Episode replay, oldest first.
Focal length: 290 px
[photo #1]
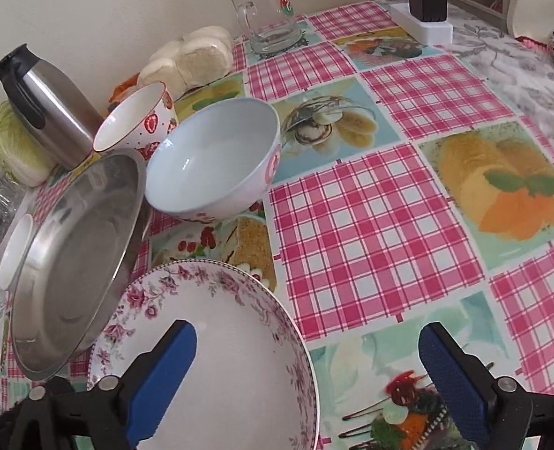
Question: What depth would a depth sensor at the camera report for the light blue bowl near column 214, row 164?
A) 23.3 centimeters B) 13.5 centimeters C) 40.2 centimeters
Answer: A

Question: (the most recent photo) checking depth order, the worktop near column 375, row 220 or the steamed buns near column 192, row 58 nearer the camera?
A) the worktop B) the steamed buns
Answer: A

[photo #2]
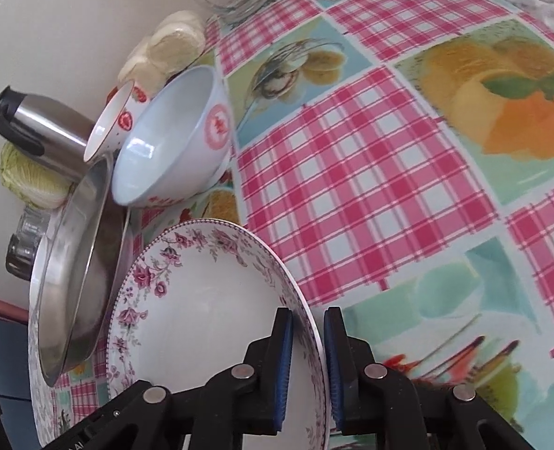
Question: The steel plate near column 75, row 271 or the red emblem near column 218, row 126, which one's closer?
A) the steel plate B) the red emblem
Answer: B

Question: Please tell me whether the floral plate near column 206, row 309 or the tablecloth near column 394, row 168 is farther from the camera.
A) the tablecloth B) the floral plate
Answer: B

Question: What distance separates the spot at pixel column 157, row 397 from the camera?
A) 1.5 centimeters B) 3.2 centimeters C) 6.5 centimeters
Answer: C

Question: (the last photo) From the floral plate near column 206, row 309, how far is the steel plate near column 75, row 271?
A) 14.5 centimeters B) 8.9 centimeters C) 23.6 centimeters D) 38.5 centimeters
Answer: C

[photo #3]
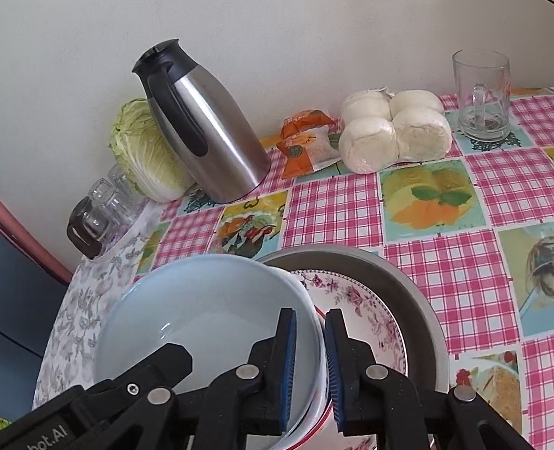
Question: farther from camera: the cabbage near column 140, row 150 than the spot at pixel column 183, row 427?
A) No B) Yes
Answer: B

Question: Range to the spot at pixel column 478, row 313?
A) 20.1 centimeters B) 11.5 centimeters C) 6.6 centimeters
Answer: A

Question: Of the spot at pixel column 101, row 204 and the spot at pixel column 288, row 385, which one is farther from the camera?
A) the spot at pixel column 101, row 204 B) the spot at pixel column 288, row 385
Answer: A

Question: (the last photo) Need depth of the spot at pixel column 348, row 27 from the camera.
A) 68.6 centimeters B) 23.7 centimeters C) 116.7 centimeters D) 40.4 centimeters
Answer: D

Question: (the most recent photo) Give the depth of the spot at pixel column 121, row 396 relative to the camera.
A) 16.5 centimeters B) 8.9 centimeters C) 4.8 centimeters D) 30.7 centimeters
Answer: B

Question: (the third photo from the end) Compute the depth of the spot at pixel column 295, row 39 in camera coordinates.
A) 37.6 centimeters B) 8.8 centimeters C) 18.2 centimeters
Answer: A

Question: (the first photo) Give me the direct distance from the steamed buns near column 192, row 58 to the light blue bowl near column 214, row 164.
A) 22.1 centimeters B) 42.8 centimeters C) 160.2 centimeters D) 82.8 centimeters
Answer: A

